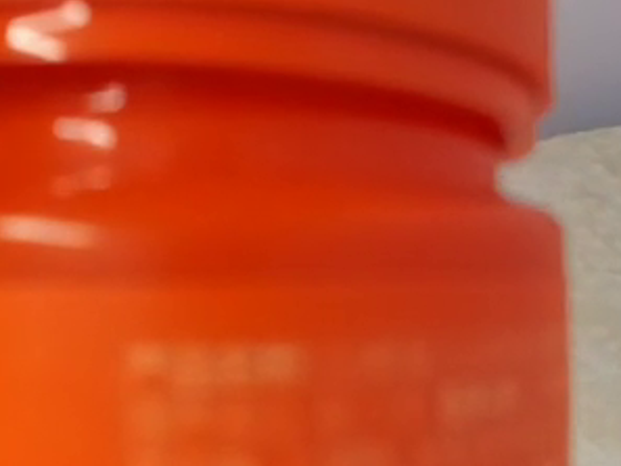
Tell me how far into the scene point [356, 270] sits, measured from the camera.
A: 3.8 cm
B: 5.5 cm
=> B
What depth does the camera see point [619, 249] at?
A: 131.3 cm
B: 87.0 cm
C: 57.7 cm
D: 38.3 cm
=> C
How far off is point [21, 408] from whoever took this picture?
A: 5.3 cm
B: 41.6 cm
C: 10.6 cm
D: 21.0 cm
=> A
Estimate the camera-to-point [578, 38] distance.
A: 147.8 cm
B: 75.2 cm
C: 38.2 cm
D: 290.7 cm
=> B
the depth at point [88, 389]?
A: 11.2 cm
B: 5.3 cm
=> B
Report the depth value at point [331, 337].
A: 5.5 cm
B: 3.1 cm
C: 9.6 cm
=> A
